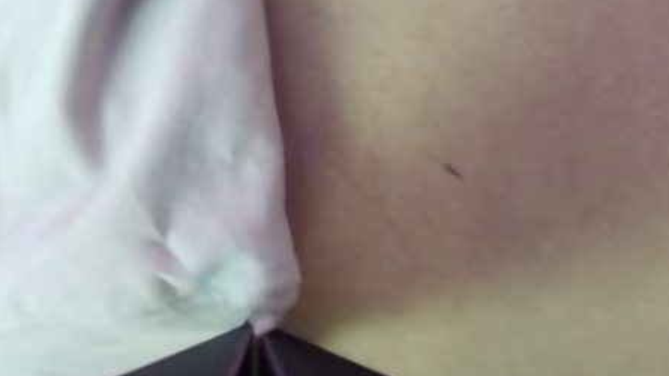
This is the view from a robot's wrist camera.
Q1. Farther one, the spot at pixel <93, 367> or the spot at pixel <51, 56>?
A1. the spot at pixel <93, 367>

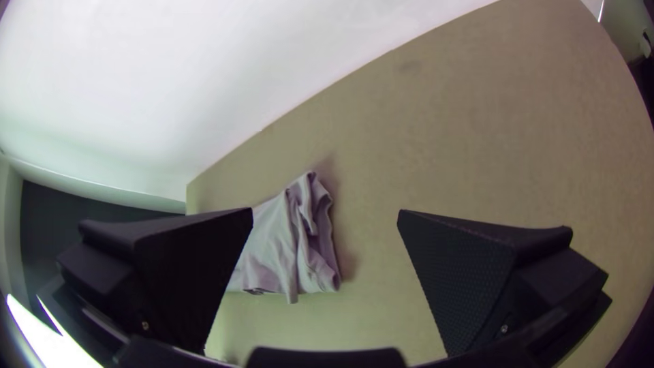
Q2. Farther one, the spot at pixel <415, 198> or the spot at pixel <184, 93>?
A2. the spot at pixel <184, 93>

